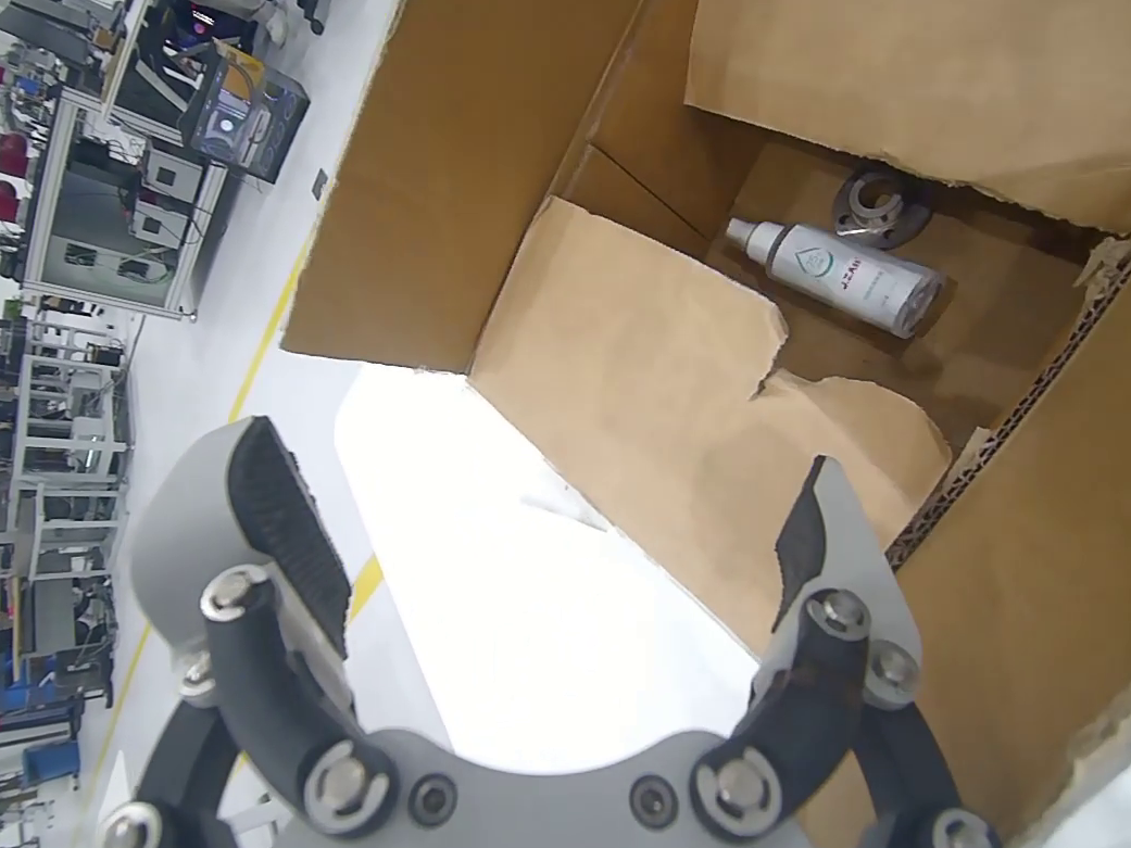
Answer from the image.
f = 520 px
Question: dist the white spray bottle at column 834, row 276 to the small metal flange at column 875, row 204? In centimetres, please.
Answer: Close to 6 cm.

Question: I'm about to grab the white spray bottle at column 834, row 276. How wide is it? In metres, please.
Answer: I'd put it at 0.04 m.

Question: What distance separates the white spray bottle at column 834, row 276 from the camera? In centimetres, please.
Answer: Roughly 30 cm.

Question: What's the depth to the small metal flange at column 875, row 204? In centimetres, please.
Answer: I'd estimate 32 cm.

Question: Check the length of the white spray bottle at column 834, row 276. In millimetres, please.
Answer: It comes to about 141 mm.

